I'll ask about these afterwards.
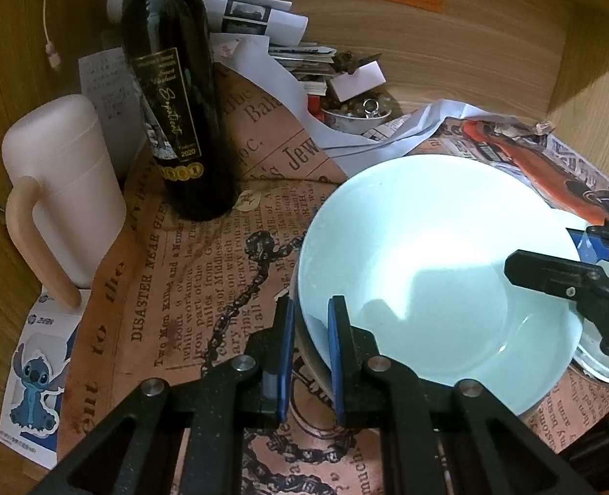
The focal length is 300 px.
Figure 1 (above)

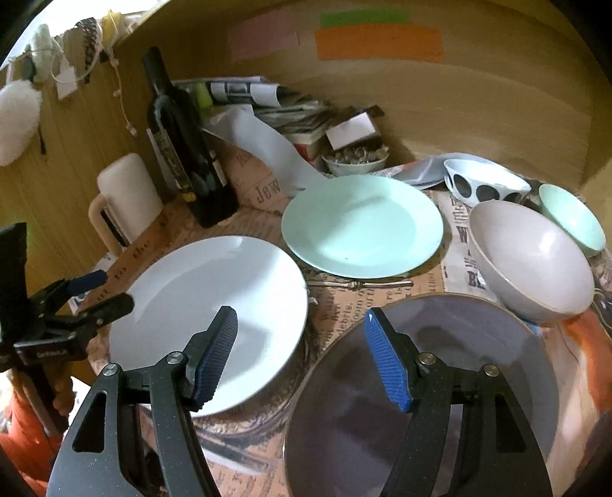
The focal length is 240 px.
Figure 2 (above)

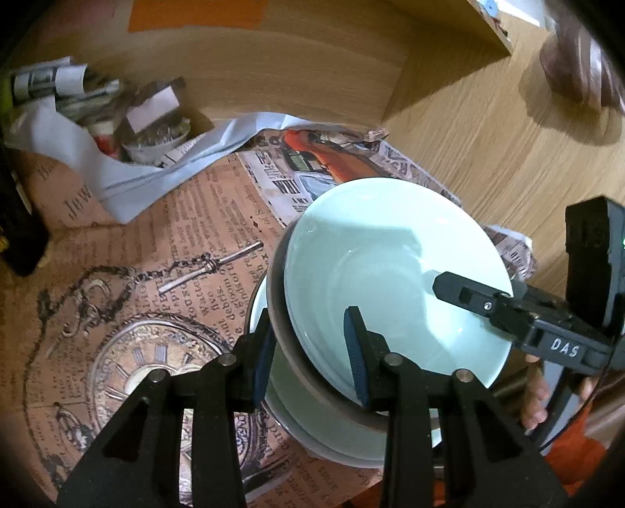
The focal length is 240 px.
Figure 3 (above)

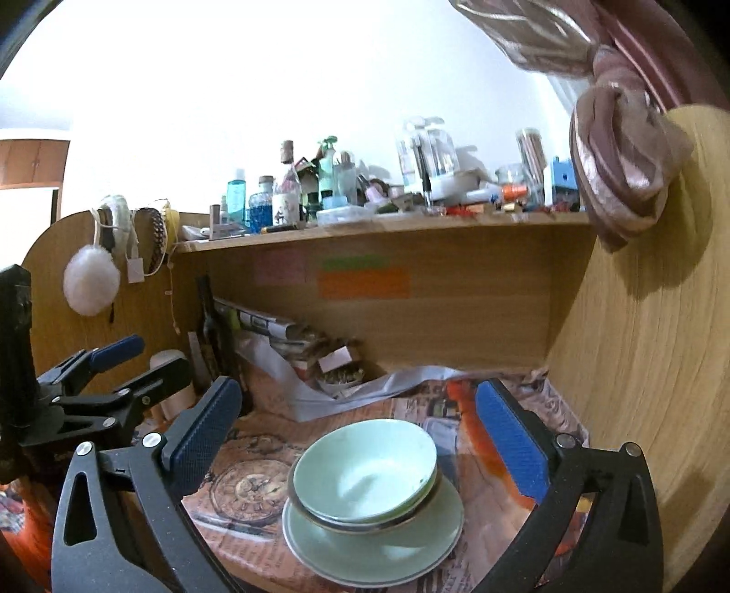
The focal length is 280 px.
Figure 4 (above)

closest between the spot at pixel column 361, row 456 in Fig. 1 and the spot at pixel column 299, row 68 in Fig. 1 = spot at pixel column 361, row 456 in Fig. 1
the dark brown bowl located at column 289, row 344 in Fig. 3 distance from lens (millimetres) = 96
